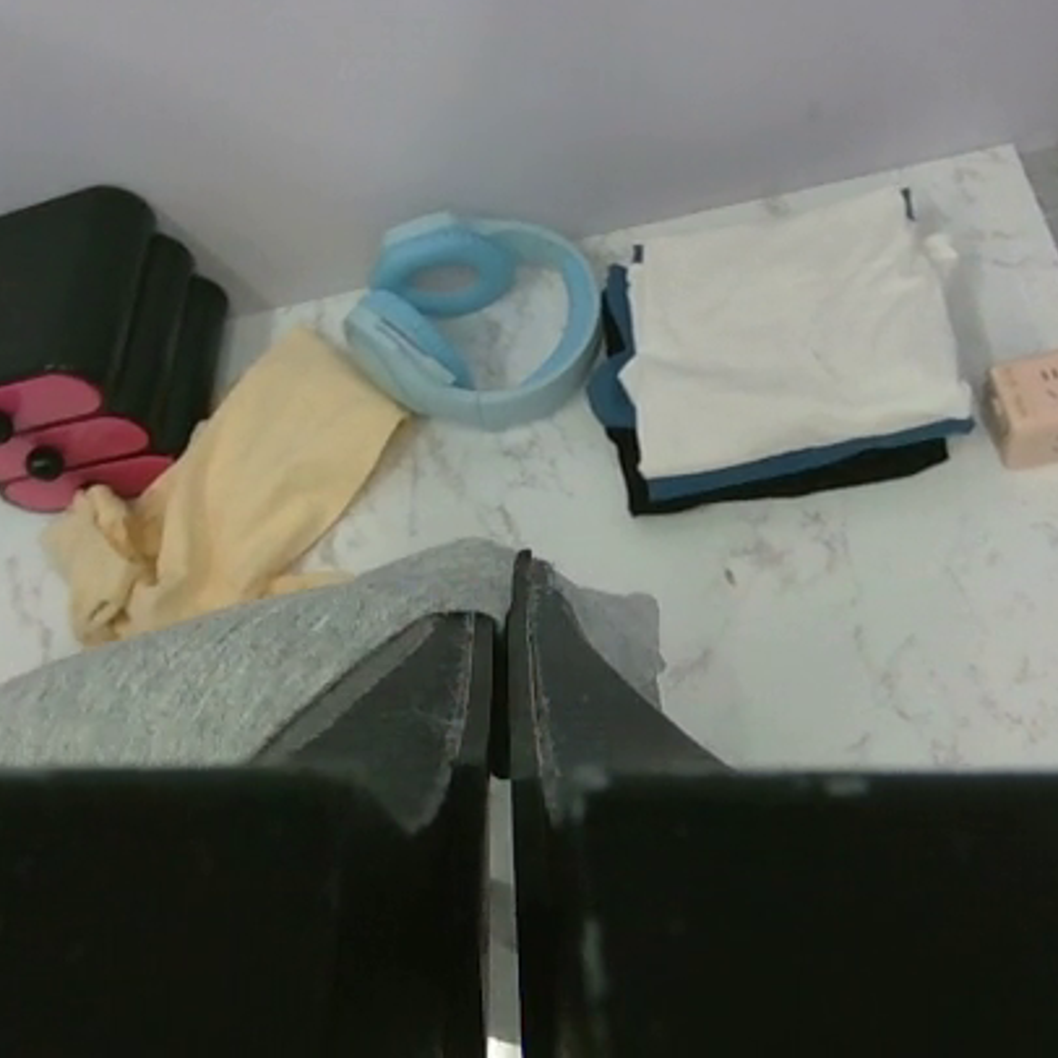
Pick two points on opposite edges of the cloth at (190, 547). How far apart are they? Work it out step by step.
Real span ≈ 30.1 cm
Endpoints: (80, 634), (386, 396)
Apparent span = √((386 − 80)² + (634 − 396)²) = 388 px
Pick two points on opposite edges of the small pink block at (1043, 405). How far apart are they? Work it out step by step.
Real span ≈ 6.8 cm
Endpoints: (1034, 358), (1055, 460)
Apparent span = √((1055 − 1034)² + (460 − 358)²) = 104 px
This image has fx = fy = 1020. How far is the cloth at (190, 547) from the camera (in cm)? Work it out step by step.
Depth = focal length × real span / apparent span = 1020 × 30.1 / 388 = 79.1 cm
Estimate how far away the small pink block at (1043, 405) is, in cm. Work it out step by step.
Depth = focal length × real span / apparent span = 1020 × 6.8 / 104 = 66.7 cm
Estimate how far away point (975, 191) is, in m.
0.81
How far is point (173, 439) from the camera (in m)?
0.84
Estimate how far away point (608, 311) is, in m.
0.82
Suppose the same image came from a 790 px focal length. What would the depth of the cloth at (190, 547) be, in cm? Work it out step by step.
Depth = focal length × real span / apparent span = 790 × 30.1 / 388 = 61.3 cm
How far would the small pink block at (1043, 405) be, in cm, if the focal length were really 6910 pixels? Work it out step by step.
Depth = focal length × real span / apparent span = 6910 × 6.8 / 104 = 451.8 cm
